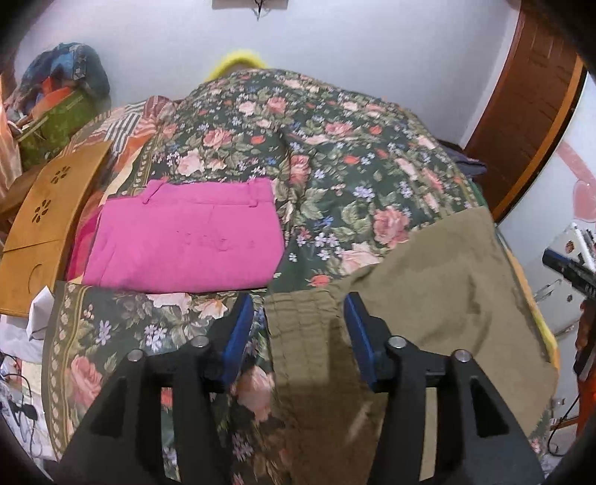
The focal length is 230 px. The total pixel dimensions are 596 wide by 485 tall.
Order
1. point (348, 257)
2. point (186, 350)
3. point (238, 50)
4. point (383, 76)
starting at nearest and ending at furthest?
point (186, 350), point (348, 257), point (238, 50), point (383, 76)

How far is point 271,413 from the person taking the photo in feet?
0.461

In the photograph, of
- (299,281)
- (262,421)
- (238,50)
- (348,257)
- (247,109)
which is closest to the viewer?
(262,421)

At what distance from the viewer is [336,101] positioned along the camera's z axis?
0.504 meters

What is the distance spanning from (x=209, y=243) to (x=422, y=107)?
1964 mm

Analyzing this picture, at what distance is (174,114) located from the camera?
0.459 meters

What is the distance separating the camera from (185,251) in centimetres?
22.3

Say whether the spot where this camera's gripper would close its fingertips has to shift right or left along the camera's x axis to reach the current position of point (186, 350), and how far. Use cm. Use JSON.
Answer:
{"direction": "left", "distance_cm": 4.0}

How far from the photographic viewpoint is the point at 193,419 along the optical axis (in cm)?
4.2

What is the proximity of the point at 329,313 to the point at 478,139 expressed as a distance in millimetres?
2390

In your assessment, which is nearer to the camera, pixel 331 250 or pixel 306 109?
pixel 331 250

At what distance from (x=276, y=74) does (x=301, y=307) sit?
63.5cm

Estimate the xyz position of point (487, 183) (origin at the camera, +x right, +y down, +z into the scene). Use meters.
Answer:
(1.736, -0.524, 1.529)

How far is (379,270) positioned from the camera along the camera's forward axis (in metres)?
0.205

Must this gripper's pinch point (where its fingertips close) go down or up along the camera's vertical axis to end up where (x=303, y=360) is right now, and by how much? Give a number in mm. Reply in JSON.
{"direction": "down", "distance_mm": 48}

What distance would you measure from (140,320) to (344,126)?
0.486 metres

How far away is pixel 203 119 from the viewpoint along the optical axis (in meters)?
0.411

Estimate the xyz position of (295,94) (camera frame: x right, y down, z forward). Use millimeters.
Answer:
(-9, -350, 471)

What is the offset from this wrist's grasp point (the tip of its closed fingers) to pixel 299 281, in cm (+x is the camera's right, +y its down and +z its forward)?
(0.0, 0.5, 9.4)

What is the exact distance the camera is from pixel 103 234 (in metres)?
0.226

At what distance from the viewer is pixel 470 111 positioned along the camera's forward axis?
1461 mm

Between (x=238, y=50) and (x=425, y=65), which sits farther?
(x=425, y=65)

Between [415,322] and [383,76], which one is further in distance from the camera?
[383,76]

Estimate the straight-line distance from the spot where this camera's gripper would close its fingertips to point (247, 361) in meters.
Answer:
0.089

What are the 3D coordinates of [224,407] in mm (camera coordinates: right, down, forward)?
(-61, 136, 142)

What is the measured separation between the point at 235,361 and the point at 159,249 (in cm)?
19.3
